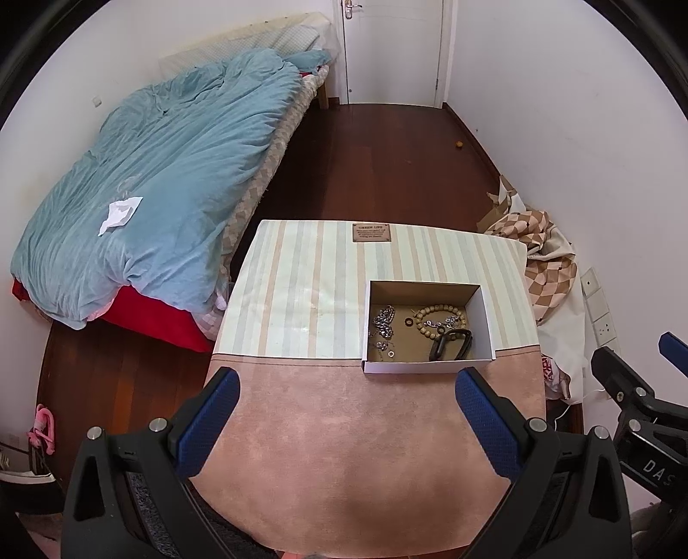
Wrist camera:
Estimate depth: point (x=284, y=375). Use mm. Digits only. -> 384
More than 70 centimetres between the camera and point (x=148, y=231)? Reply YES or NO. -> NO.
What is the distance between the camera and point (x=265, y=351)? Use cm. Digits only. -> 40.5
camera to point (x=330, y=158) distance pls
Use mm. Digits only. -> 1447
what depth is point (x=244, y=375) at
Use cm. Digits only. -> 38.5
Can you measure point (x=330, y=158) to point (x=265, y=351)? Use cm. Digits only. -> 137.9
